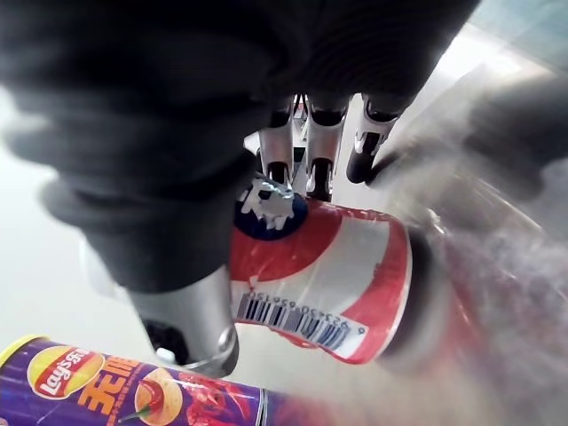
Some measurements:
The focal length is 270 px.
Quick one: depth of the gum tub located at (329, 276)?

About 10.1cm

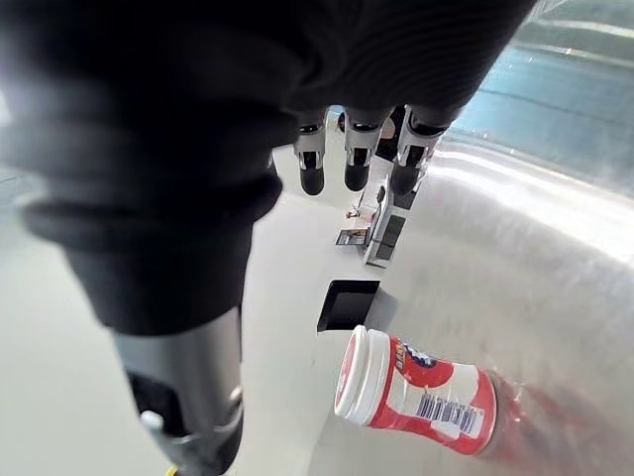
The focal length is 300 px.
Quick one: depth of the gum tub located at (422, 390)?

About 19.4cm

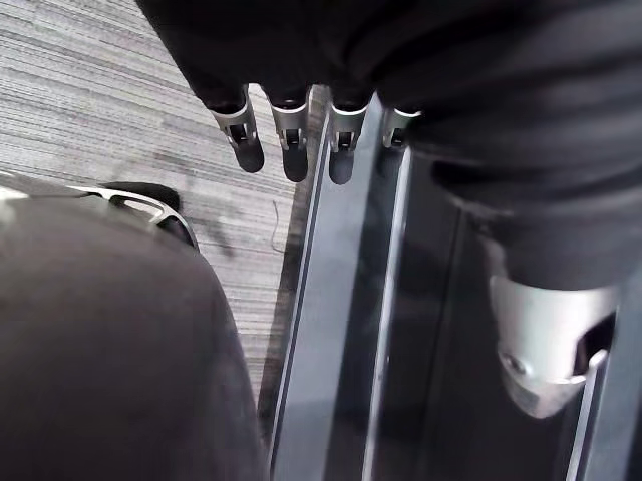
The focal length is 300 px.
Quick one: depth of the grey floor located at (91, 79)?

About 49.4cm

